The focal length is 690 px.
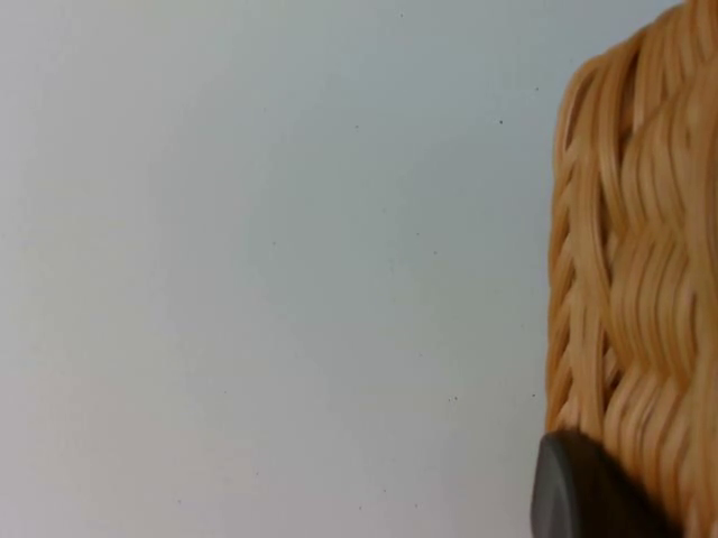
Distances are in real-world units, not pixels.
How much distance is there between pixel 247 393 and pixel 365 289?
0.181 feet

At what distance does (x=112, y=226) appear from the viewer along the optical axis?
0.226 m

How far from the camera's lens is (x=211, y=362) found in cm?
22.7

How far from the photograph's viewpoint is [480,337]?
0.844ft

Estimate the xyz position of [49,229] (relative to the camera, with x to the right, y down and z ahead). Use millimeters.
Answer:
(-99, -17, 219)

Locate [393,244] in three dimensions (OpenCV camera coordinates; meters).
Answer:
(0.011, -0.013, 0.253)

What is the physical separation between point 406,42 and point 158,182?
0.111 metres

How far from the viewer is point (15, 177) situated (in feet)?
0.718

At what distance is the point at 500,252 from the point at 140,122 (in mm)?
139

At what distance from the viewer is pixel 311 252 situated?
0.243 metres

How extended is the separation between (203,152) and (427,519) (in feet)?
0.488

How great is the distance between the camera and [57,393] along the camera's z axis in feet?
0.696

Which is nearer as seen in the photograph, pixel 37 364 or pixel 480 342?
pixel 37 364

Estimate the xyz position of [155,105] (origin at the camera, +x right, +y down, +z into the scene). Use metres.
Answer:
(-0.071, -0.060, 0.236)

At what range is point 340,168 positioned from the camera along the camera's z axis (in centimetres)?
25.2

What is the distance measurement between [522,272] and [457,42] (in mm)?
96

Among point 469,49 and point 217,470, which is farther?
point 469,49

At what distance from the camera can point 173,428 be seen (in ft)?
0.724

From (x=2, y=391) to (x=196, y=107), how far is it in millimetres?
111

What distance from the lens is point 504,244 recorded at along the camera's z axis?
0.874ft
